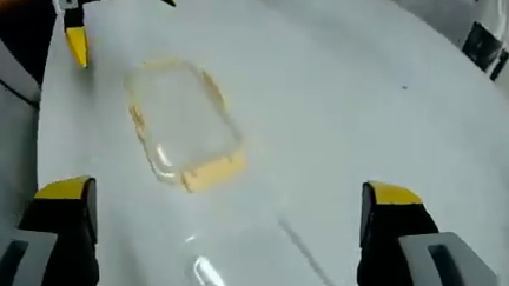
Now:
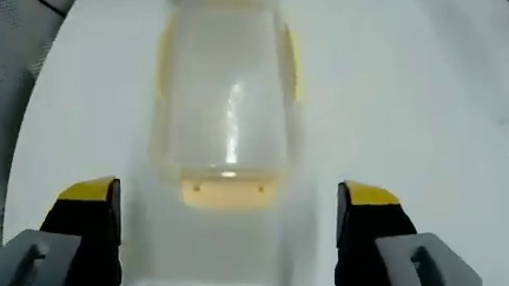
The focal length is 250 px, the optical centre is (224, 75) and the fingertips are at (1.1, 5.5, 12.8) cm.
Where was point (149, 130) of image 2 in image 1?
[145, 158]
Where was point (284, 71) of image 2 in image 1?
[210, 94]
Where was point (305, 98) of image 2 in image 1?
[232, 107]
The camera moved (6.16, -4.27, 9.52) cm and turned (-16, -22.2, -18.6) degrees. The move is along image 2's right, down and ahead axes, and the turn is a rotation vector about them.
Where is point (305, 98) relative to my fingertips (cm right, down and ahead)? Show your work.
In image 1: (232, 107)
Lens distortion: small
Without the rotation = (232, 107) rotated by (16, 22.2, 18.6) degrees = (334, 55)
Parallax in y = 55 − 98 = -43 px
Pixels from centre = 55 − 75 = -20 px
Depth = (focal length × move down − pixels from centre × move ahead) / parallax = (250 × (-4.27) − (-20) × 9.52) / (-43) = (-1067.5 − (-190.4)) / (-43) = -877.1 / (-43) = 20.4 cm
Right of the camera ≈ 6.9 cm
Down from the camera ≈ 2.0 cm
From the fingertips = (right, down, depth) − fingertips = (6.9, 2.0, 20.4) − (1.1, 5.5, 12.8) = (5.8, -3.5, 7.6) cm
Between the fingers? no
